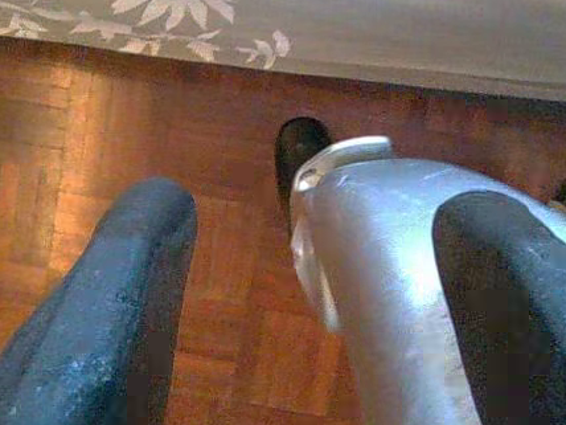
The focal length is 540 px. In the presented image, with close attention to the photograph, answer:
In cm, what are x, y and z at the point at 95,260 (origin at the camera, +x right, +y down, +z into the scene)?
(-2.5, 0.6, 7.0)

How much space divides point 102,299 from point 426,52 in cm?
28.7

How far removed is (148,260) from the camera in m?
0.07

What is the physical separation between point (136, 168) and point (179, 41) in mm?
302

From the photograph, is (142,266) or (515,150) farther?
(515,150)

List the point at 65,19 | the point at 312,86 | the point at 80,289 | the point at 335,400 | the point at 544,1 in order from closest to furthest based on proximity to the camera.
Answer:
the point at 80,289
the point at 544,1
the point at 65,19
the point at 312,86
the point at 335,400

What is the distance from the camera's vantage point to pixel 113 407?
58mm

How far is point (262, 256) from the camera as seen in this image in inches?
26.37

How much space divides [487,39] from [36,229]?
0.58 m

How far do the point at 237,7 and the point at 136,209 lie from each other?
0.24 meters

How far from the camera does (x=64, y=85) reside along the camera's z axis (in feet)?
2.08

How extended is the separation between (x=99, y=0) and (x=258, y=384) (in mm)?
536

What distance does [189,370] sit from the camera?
0.70m

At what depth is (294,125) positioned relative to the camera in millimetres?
614

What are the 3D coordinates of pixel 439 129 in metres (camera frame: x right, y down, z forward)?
(0.186, -0.099, 0.630)

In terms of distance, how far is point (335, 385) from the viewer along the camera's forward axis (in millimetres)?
703

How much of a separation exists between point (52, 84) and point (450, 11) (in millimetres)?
528

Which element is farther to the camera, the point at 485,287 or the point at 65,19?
the point at 65,19

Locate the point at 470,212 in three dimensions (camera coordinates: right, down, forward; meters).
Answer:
(0.033, 0.000, 0.094)

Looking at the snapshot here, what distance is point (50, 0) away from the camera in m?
0.32

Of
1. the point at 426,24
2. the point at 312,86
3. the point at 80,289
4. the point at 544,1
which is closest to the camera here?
the point at 80,289

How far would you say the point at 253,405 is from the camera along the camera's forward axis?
712 mm
